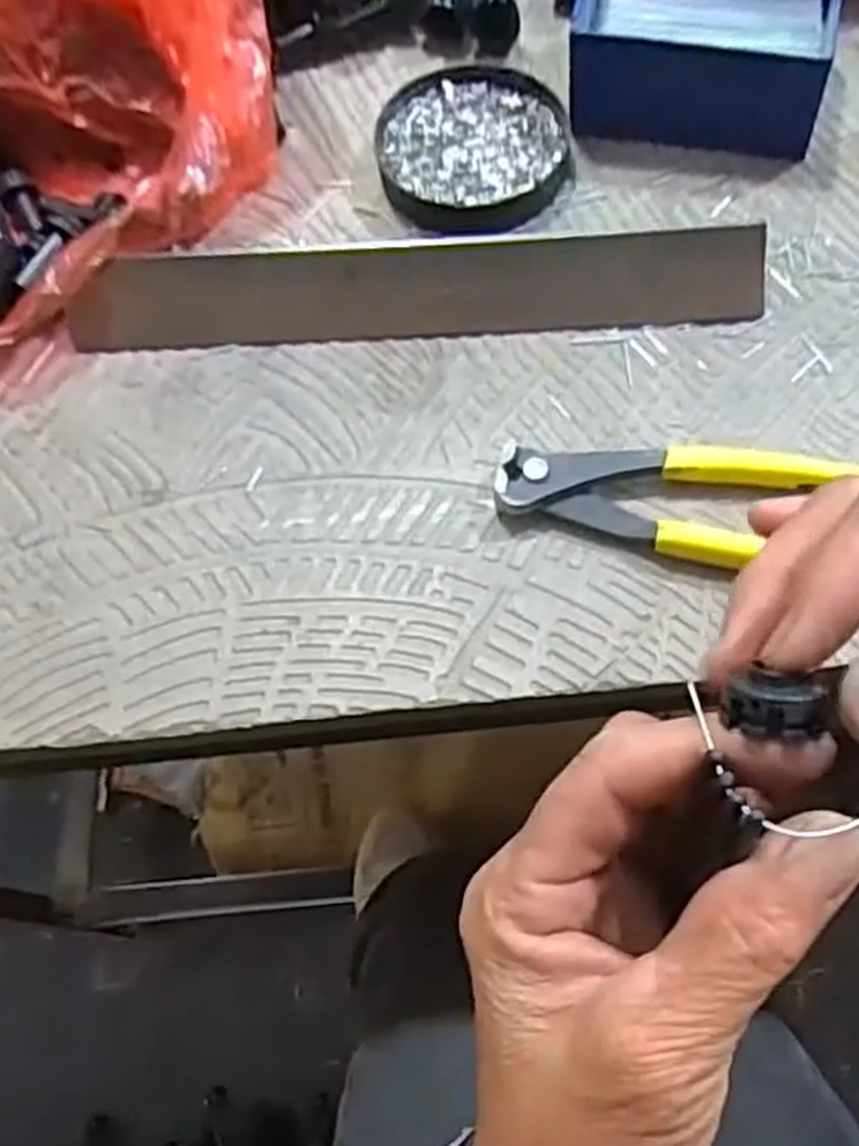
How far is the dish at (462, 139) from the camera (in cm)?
41.0
